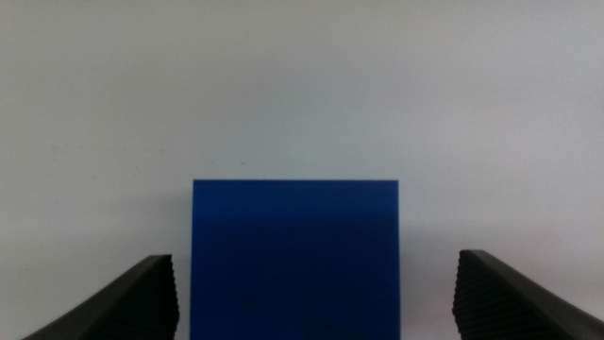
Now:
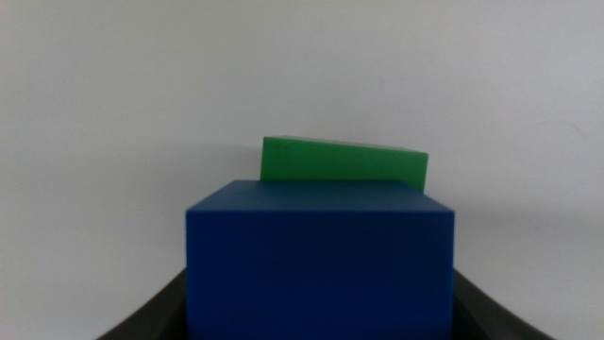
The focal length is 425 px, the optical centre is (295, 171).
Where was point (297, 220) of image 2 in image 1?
moved
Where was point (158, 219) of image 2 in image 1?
out of view
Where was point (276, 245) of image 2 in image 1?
moved
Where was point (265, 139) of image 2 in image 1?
moved
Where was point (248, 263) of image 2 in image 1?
moved
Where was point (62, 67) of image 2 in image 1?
out of view
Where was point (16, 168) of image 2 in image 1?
out of view
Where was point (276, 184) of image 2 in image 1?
moved
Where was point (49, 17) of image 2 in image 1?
out of view
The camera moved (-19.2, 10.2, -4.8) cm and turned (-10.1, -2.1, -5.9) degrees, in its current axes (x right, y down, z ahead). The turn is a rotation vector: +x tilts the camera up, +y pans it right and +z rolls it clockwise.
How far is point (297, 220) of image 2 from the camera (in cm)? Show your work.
Match in image 1: it moved, so can't triangulate
Depth by eye ≈ 8.4 cm
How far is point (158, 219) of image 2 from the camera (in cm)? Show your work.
Match in image 1: out of view, so can't triangulate
Depth by eye ≈ 22.7 cm
